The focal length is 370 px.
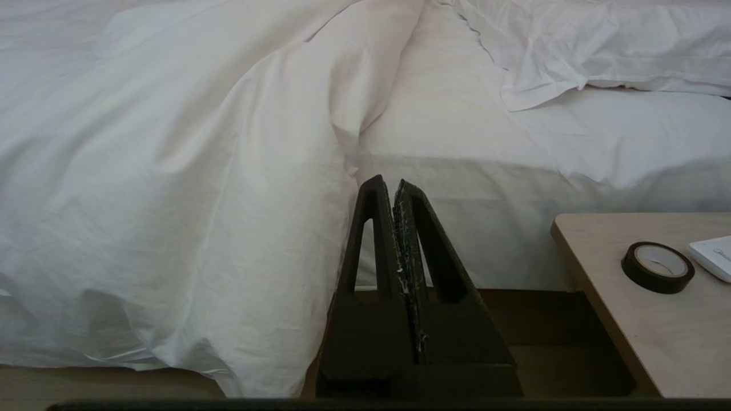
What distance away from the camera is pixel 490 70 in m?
0.655

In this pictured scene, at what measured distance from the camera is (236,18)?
0.490 meters

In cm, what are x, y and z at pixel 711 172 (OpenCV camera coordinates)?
(46.3, -4.9, 49.3)

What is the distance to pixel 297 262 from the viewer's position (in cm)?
39.7

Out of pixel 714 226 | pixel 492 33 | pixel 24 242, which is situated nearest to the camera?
pixel 24 242

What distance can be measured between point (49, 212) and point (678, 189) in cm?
76.1

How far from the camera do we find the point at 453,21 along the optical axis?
0.950 metres

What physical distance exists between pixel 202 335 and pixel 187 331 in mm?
28

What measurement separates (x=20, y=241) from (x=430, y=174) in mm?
460

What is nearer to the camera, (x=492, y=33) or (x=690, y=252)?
(x=690, y=252)

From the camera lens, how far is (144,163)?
38.5cm

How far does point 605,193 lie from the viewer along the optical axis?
1.612 feet

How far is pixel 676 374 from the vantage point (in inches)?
12.59

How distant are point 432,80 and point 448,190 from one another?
223 mm

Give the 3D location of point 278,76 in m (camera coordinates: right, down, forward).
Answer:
(-0.114, -0.168, 0.464)

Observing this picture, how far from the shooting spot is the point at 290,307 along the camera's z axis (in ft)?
1.276

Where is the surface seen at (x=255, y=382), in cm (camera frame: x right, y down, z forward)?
(-11.8, 18.1, 38.0)

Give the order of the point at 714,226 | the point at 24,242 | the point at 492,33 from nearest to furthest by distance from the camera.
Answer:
the point at 24,242 < the point at 714,226 < the point at 492,33

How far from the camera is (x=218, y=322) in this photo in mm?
385

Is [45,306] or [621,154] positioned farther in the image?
[621,154]

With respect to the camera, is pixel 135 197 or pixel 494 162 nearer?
pixel 135 197

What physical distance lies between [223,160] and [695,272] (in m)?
0.537

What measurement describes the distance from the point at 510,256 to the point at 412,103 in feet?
0.901
